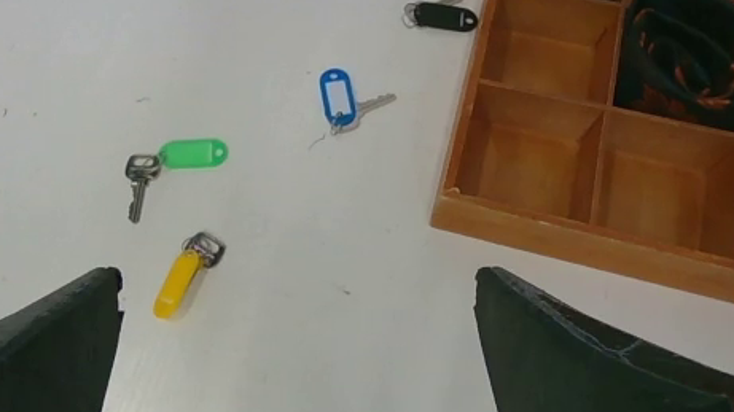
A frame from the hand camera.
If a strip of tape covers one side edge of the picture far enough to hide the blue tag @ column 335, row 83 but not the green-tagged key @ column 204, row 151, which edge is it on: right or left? right
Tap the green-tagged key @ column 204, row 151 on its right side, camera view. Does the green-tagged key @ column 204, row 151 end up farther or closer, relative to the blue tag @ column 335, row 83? farther
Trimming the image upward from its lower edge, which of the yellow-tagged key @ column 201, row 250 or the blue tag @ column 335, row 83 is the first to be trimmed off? the yellow-tagged key
